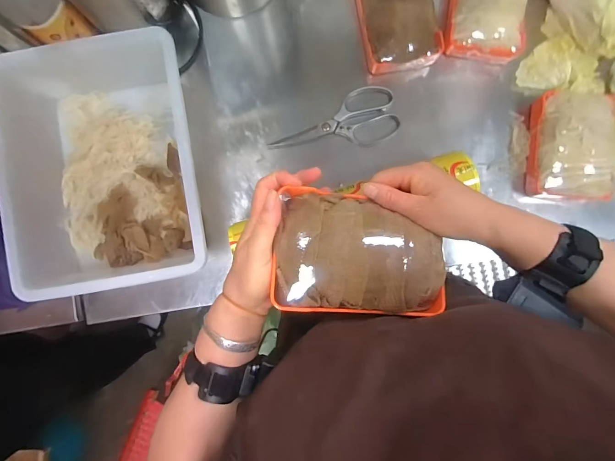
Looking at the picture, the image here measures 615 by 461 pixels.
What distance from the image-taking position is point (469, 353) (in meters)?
0.233

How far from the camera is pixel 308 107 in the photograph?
0.780m

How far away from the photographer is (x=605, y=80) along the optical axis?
549 mm

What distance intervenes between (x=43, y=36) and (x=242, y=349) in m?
0.555

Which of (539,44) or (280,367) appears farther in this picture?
(539,44)

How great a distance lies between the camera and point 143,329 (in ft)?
3.972

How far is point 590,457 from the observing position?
168 millimetres

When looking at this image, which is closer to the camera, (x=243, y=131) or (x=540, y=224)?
(x=540, y=224)

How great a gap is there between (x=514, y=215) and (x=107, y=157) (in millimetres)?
584

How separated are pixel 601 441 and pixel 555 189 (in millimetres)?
447

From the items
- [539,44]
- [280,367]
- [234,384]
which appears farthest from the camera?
[539,44]

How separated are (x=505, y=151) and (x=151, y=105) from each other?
601 millimetres

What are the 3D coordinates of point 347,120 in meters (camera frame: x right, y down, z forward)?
(0.066, -0.182, 0.541)

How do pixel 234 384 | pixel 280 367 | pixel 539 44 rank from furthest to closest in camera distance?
pixel 539 44, pixel 234 384, pixel 280 367

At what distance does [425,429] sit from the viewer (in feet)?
0.665

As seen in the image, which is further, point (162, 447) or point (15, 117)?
point (15, 117)

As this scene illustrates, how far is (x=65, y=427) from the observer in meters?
1.058

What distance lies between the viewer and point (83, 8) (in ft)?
1.573

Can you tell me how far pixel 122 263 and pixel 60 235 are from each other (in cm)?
11.9

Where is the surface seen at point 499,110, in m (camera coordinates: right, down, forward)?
(0.323, -0.202, 0.547)

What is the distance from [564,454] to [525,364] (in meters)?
0.052

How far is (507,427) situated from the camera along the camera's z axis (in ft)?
0.626

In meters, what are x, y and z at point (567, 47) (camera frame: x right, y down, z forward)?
(0.421, -0.296, 0.526)
